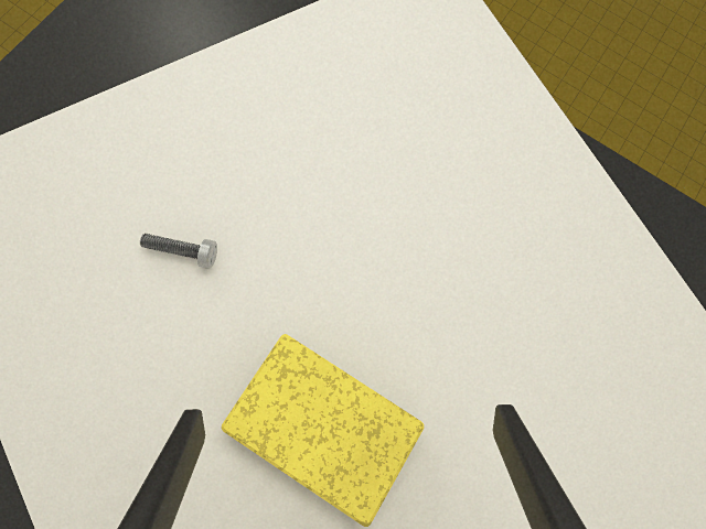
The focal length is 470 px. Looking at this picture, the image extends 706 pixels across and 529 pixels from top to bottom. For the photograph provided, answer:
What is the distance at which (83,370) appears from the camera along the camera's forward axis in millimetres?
302

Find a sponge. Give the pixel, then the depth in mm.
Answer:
(323,429), 274 mm

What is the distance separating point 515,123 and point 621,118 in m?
0.94

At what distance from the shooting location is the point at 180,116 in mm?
348

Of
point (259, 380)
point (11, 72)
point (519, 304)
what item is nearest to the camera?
point (259, 380)

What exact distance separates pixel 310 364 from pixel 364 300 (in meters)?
0.06

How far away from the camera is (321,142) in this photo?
349 millimetres

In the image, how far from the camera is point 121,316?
0.31 metres

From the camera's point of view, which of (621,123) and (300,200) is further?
(621,123)

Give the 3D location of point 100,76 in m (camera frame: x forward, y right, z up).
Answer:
(0.354, -0.188, 0.140)

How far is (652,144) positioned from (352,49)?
1.02 metres

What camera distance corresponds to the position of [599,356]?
32.3 centimetres

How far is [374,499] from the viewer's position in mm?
267

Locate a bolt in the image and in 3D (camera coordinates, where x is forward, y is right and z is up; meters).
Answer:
[183, 248], at (0.311, -0.111, 0.010)

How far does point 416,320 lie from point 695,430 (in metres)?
0.20

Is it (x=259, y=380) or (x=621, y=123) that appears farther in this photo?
(x=621, y=123)

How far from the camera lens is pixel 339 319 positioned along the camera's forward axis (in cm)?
31.9

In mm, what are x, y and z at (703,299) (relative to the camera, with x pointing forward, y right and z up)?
(340, 251, -25)

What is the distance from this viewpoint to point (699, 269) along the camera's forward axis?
1.131ft
